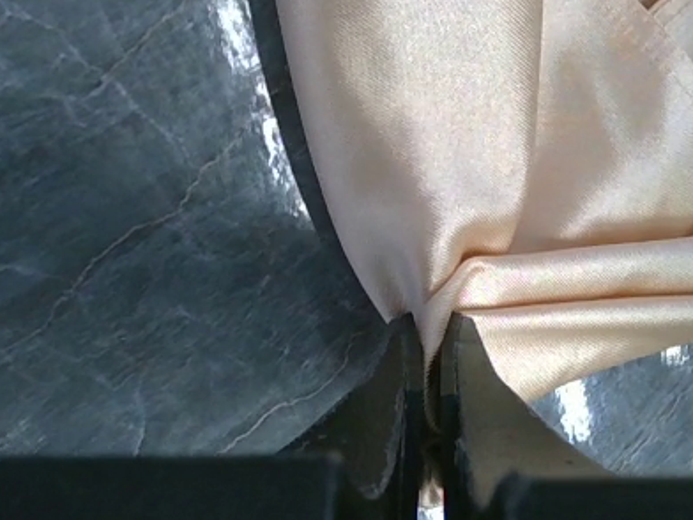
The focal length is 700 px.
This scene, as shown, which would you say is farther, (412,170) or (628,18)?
(628,18)

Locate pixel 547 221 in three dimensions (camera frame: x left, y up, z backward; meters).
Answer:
(-0.046, 0.009, -0.155)

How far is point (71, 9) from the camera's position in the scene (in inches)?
4.43

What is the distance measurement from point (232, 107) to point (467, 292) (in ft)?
0.20

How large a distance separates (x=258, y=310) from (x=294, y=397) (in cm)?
2.4

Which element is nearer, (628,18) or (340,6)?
(340,6)

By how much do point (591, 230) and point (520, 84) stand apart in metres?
0.05

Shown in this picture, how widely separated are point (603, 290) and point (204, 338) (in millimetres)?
94

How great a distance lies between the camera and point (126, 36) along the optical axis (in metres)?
0.12

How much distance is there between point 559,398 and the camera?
0.655 feet

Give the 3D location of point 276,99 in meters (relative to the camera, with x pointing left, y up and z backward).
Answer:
(0.013, 0.030, -0.132)

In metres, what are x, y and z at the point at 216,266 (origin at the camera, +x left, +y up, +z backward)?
(0.024, -0.001, -0.138)

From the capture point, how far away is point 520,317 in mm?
155

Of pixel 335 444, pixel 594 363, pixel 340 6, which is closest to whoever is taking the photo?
pixel 335 444

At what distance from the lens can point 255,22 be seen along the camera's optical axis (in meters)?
0.12

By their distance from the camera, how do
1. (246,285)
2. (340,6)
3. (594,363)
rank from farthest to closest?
(594,363) → (246,285) → (340,6)

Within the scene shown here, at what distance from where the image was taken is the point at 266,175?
13.6 centimetres

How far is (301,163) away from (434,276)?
0.112ft

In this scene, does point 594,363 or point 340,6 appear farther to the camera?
point 594,363

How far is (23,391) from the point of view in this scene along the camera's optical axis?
0.13 meters

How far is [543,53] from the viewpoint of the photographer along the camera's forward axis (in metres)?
0.15

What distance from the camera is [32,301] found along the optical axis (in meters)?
0.12
